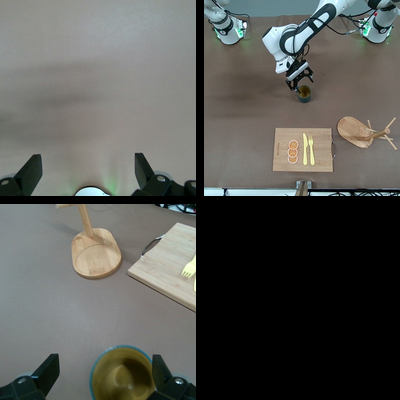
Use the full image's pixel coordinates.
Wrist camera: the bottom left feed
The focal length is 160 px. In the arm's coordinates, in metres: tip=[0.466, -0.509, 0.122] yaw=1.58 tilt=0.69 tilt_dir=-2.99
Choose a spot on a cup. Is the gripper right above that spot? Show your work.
Cup: at (123, 376)
Where the gripper would land: (119, 381)
Offset right in the image ≈ 0.007 m
Offset up in the image ≈ 0.009 m
Image right, in the arm's axes = (cos(yaw), sin(yaw)) = (cos(1.58), sin(1.58)) = (-0.009, 1.000)
Image up, in the arm's axes = (-sin(yaw), cos(yaw)) = (-1.000, -0.009)
Move = offset right × image right + offset up × image up = 0.007 × (-0.009, 1.000) + 0.009 × (-1.000, -0.009) = (-0.009, 0.007) m
Goal = tip + move = (0.466, -0.509) + (-0.009, 0.007) = (0.457, -0.502) m
Distance to move = √((-0.009)² + 0.007²) = 0.011 m
Lined up (within 0.02 m)? 0.011 < 0.02, so yes
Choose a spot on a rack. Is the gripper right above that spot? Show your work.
Rack: at (96, 253)
Where the gripper would land: (119, 381)
Offset right in the image ≈ -0.058 m
Offset up in the image ≈ 0.335 m
Image right, in the arm's axes = (cos(yaw), sin(yaw)) = (cos(1.58), sin(1.58)) = (-0.009, 1.000)
Image up, in the arm's axes = (-sin(yaw), cos(yaw)) = (-1.000, -0.009)
Move = offset right × image right + offset up × image up = -0.058 × (-0.009, 1.000) + 0.335 × (-1.000, -0.009) = (-0.334, -0.061) m
Goal = tip + move = (0.466, -0.509) + (-0.334, -0.061) = (0.132, -0.570) m
Distance to move = √((-0.334)² + (-0.061)²) = 0.340 m
Lined up (within 0.02 m)? 0.340 ≥ 0.02, so no
